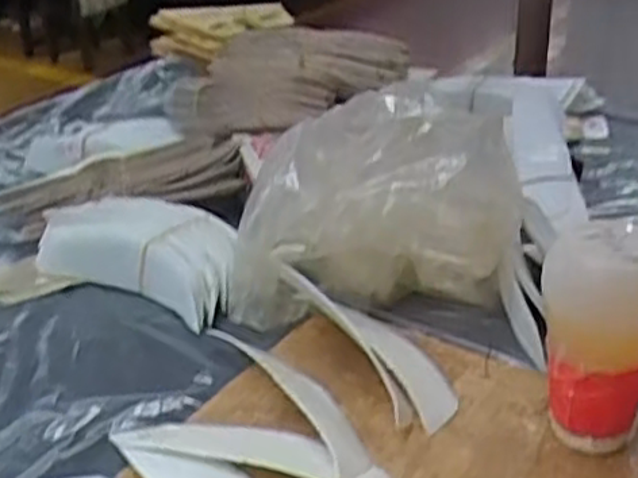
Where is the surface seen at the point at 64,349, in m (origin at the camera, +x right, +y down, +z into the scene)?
(-0.180, 0.078, 0.603)

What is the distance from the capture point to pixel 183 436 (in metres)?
0.505

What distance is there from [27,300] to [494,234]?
0.355 m

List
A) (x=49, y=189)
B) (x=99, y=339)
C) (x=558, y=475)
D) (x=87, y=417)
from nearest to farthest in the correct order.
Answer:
1. (x=558, y=475)
2. (x=87, y=417)
3. (x=99, y=339)
4. (x=49, y=189)

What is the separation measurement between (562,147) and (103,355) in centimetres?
48.2

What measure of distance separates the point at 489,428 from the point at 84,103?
0.722m

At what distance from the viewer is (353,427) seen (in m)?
0.520

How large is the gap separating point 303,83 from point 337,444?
382 millimetres

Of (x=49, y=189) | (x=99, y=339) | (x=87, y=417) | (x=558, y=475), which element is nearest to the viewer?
(x=558, y=475)

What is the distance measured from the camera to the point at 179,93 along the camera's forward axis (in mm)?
842

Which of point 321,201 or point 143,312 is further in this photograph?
point 143,312

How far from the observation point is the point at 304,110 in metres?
0.775

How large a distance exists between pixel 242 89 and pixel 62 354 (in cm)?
32.5

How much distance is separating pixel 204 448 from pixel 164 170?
1.118 feet

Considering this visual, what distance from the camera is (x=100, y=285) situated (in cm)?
67.3

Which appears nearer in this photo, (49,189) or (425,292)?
(425,292)

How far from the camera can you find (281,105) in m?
0.774

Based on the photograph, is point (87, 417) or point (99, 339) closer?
point (87, 417)

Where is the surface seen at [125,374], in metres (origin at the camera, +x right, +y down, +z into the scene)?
(-0.129, 0.090, 0.566)

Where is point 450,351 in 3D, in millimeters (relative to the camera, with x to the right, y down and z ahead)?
(88, 76, 580)

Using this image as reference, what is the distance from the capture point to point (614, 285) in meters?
0.436

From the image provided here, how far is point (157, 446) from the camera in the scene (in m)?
0.496

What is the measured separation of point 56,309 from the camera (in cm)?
65.0
